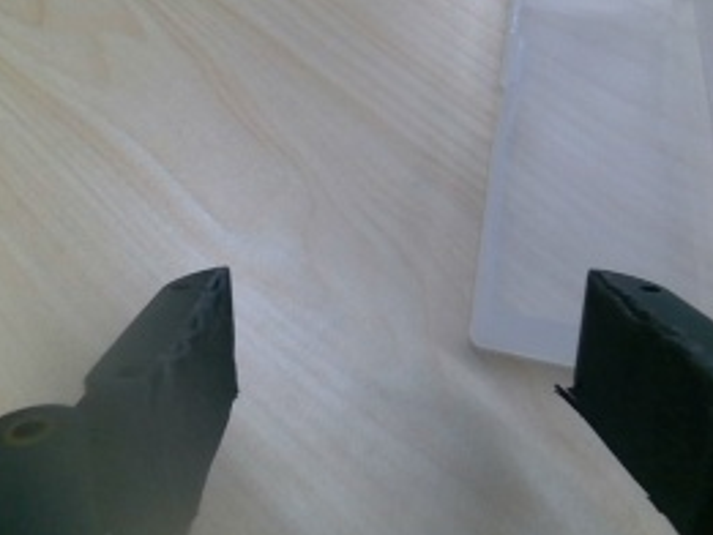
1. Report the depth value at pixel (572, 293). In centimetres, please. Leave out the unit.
15.2
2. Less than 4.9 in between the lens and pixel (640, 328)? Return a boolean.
True
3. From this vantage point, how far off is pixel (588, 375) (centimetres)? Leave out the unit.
9.5
